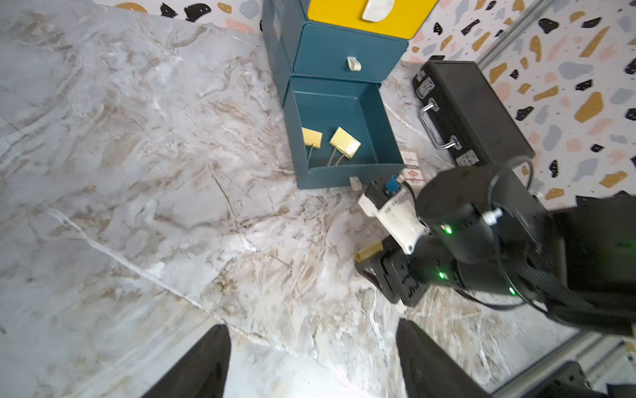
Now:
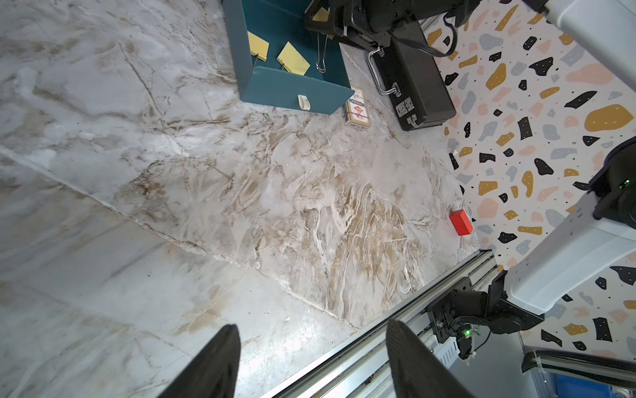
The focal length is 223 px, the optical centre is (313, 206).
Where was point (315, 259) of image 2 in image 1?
[372, 345]
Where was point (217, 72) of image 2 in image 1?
[279, 168]
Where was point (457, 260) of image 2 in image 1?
[556, 338]
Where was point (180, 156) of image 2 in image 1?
[249, 251]
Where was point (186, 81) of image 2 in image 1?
[254, 182]
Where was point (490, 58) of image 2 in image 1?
[577, 87]
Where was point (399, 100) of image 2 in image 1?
[460, 152]
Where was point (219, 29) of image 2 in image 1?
[280, 129]
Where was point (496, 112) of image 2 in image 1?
[594, 148]
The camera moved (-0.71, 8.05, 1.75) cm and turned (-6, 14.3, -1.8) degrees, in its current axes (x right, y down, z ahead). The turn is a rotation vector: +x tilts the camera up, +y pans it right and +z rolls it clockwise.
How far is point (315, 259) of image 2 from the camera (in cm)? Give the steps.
Same point in image 1: (372, 345)
Lens distortion: small, but non-square pixels can throw off triangulation
Depth by eye ≈ 33.8 cm
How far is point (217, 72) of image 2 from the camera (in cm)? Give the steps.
Same point in image 1: (279, 168)
Lens distortion: small, but non-square pixels can throw off triangulation
Depth by eye ≈ 32.3 cm
